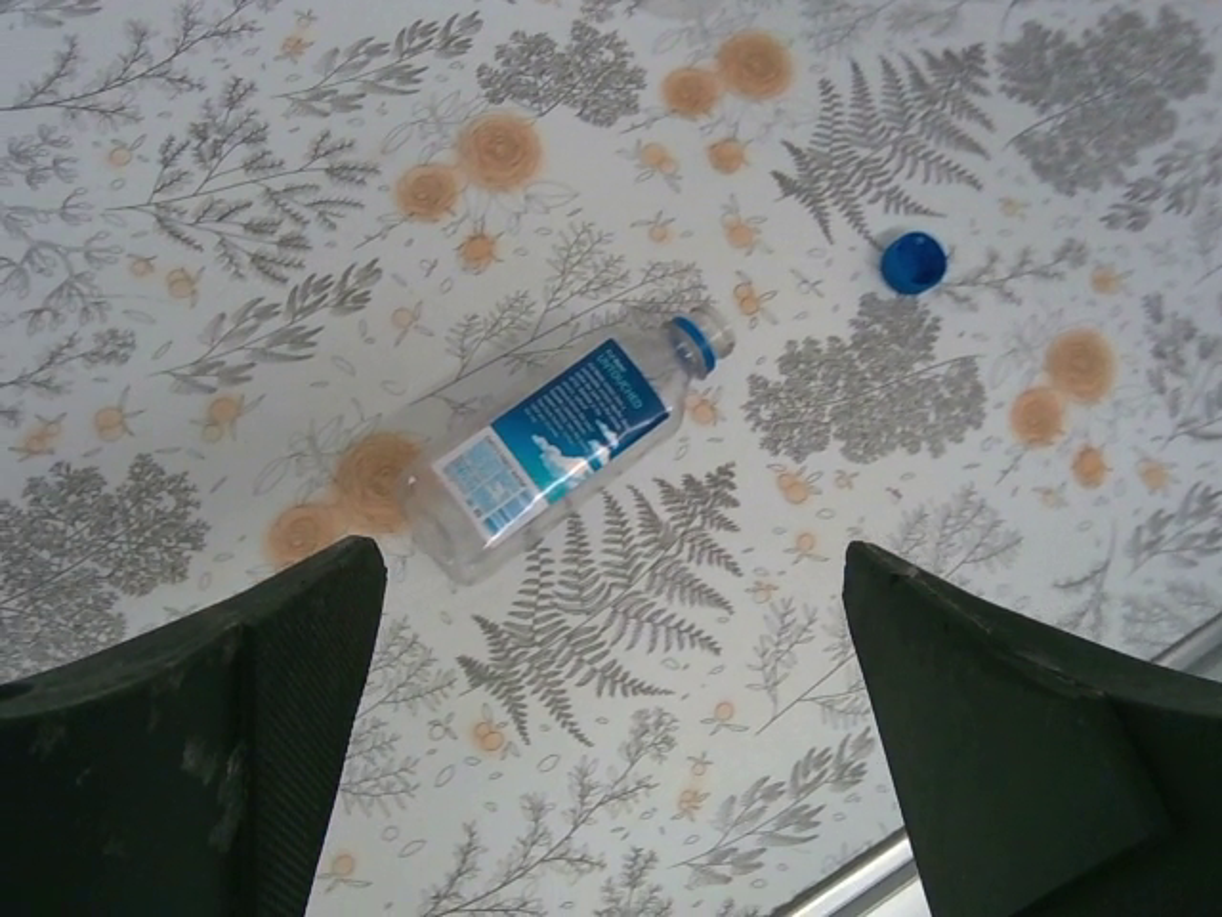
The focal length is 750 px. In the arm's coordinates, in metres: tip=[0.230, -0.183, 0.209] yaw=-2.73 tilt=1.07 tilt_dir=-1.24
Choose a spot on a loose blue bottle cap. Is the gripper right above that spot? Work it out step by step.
Loose blue bottle cap: pixel (915, 260)
Where the gripper would land: (549, 583)
Error right in the picture ≈ 0.185 m
Error up in the picture ≈ 0.165 m
Picture right, in the arm's axes = (cos(yaw), sin(yaw)) = (cos(-2.73), sin(-2.73)) = (-0.916, -0.400)
Picture up, in the arm's axes = (-sin(yaw), cos(yaw)) = (0.400, -0.916)
Move = error right * picture right + error up * picture up = 0.185 * (-0.916, -0.400) + 0.165 * (0.400, -0.916) = (-0.103, -0.225) m
Target = tip + move = (0.230, -0.183) + (-0.103, -0.225) = (0.127, -0.408) m
Distance to move = sqrt((-0.103)^2 + (-0.225)^2) = 0.247 m
Lined up (within 0.02 m)? 0.247 >= 0.02, so no
